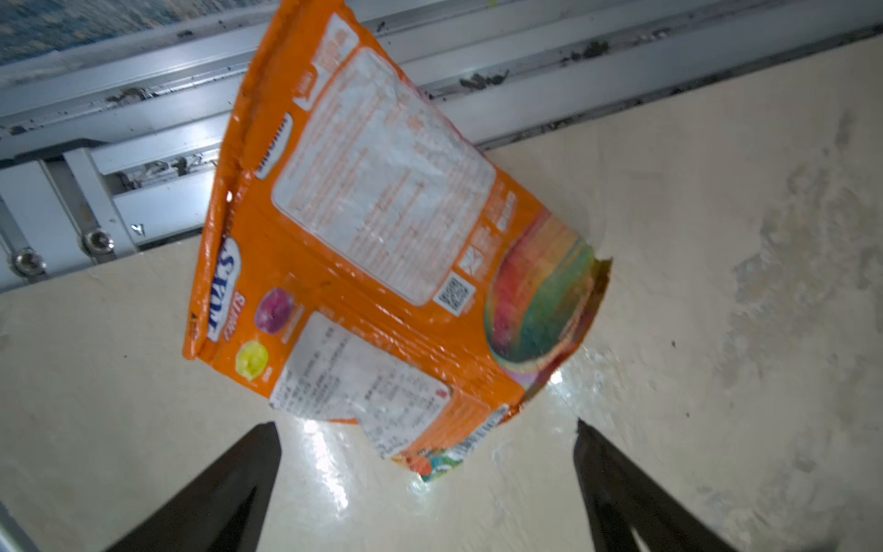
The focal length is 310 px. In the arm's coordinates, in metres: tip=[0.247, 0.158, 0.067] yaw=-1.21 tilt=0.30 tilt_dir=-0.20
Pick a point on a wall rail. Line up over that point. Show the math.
Wall rail: pixel (143, 120)
Where the gripper would land: (412, 401)
Offset right in the image ≈ -0.110 m
Offset up in the image ≈ 0.100 m
Image right, in the arm's axes = (cos(yaw), sin(yaw)) = (cos(-1.21), sin(-1.21)) = (0.353, -0.936)
Image up, in the arm's axes = (-sin(yaw), cos(yaw)) = (0.936, 0.353)
Move = offset right × image right + offset up × image up = -0.110 × (0.353, -0.936) + 0.100 × (0.936, 0.353) = (0.055, 0.138) m
Target = tip + move = (0.247, 0.158) + (0.055, 0.138) = (0.302, 0.296) m
Distance to move = √(0.055² + 0.138²) = 0.149 m
Lined up already (within 0.02 m)? 0.149 ≥ 0.02, so no
